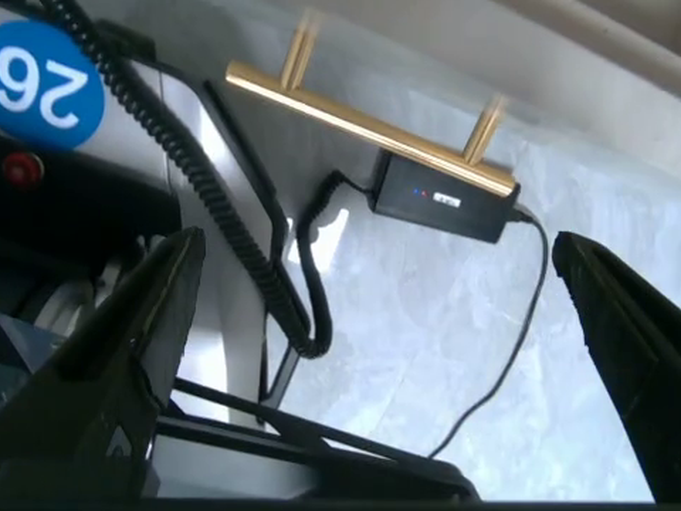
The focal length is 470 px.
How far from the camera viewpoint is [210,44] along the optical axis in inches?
22.67

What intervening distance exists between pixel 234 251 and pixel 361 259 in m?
0.297

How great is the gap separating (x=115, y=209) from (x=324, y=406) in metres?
0.556

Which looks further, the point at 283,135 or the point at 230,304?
the point at 283,135

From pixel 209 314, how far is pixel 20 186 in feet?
0.614

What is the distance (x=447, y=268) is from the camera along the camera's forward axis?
2.300 feet

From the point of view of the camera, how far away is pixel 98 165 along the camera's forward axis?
368 mm

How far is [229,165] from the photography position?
1.251ft

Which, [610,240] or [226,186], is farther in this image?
[610,240]

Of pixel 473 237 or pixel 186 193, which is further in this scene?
pixel 473 237

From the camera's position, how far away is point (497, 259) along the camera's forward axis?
2.298 feet

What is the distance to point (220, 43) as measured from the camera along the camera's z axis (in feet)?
1.887

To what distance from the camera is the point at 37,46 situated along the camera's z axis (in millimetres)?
327

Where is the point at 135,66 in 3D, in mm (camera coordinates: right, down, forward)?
(-148, -137, 334)

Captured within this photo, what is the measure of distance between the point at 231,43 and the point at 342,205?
249 millimetres

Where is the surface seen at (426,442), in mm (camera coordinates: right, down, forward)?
(164, 358, 885)

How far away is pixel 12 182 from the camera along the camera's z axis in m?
0.368
